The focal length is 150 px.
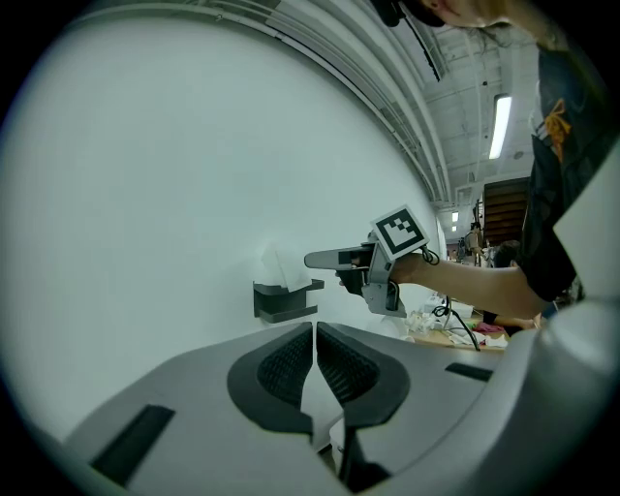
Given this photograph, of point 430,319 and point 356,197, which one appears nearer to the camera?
point 356,197

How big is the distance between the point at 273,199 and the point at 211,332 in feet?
1.316

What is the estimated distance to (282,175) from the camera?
448 millimetres

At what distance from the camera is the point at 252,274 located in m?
0.367

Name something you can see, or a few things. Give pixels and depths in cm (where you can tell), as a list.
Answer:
- roll [276,266]
- holder [283,301]: 39.5 cm

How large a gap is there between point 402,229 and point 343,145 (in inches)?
29.84

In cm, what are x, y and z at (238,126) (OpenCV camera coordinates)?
(-23.4, -38.8, 35.3)

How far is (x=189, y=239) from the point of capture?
0.906ft

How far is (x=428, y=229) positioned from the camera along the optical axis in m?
2.358

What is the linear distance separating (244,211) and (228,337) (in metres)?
0.332

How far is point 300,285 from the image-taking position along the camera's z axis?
1.062 feet

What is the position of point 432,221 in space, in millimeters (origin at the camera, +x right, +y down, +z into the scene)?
(2893, -670, 2936)

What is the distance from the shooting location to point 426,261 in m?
0.192

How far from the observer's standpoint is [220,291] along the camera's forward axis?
31.2cm

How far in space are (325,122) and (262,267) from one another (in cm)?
78.6

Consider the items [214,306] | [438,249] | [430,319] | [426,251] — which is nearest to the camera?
[426,251]

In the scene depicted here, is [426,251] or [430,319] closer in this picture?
[426,251]

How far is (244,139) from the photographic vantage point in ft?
1.201
